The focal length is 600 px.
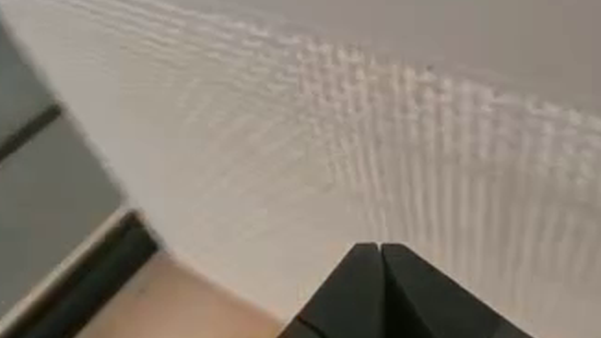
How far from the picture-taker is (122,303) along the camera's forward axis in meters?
0.313

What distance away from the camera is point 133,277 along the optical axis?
324 mm

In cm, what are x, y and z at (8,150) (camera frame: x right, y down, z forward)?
(-93.6, -6.0, 195.9)

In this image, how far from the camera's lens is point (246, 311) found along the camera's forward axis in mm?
295

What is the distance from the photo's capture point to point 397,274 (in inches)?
3.51

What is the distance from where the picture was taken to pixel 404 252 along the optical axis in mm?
101

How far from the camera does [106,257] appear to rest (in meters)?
0.325

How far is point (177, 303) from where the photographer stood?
306mm

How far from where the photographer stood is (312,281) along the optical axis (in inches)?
9.03

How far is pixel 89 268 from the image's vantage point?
1.053ft
